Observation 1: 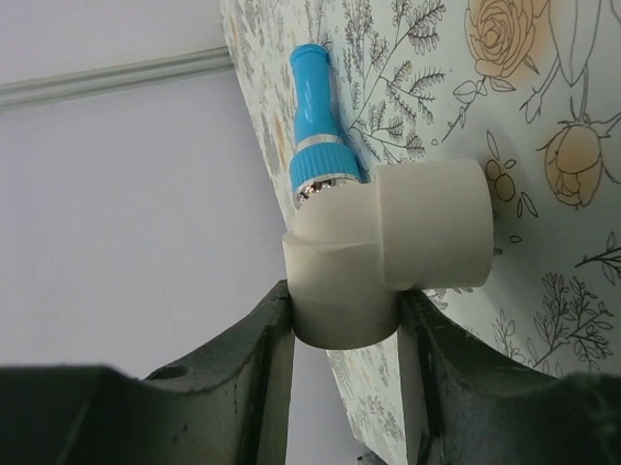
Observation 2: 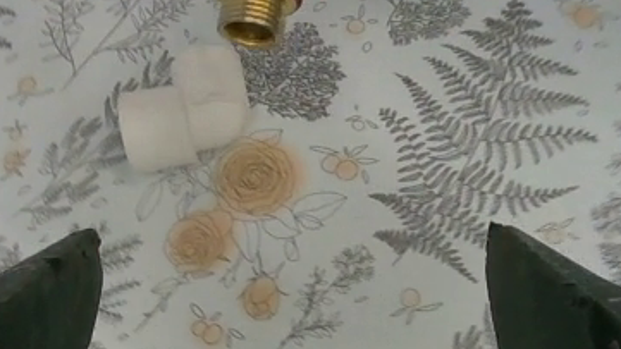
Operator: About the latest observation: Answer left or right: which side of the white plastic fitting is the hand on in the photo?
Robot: Right.
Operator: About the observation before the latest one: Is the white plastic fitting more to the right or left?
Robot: Right.
